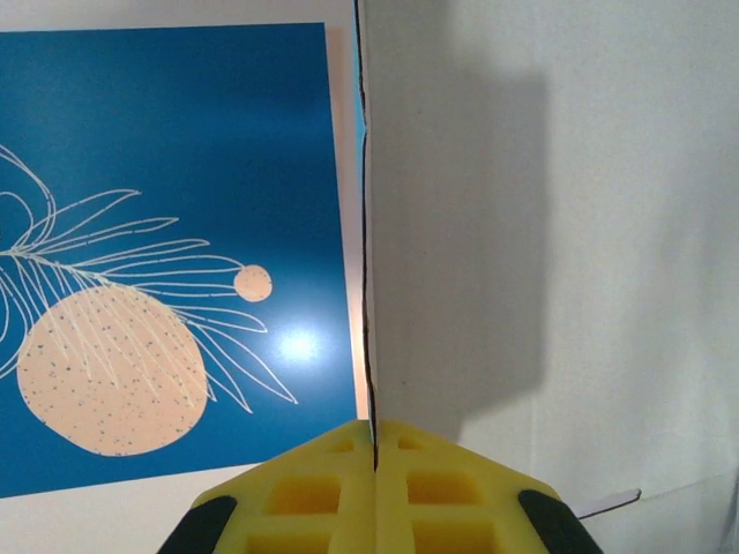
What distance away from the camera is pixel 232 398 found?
452mm

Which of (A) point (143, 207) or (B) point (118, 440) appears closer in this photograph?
(A) point (143, 207)

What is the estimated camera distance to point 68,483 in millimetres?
446

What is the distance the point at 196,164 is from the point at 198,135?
25mm

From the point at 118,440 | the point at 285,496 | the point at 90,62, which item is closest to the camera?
the point at 285,496

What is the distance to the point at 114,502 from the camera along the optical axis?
45.7cm

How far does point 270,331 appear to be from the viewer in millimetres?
444

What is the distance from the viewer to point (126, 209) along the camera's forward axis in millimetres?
405

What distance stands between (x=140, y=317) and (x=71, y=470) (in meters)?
0.17

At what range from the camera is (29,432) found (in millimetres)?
432

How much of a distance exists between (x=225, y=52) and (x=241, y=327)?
0.25 m

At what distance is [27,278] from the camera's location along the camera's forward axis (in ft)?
1.33

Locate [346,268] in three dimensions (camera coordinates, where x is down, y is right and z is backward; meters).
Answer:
(-0.008, -0.023, -0.441)

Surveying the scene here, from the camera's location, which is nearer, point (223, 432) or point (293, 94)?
point (293, 94)

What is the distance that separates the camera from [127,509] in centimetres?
46.0

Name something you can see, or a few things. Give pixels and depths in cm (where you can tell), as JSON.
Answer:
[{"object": "card", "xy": [485, 232]}, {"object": "blue wall panel", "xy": [174, 232], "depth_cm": 41.4}]

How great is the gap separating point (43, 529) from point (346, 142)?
1.598ft

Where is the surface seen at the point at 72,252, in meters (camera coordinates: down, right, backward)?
(-0.022, -0.269, -0.406)
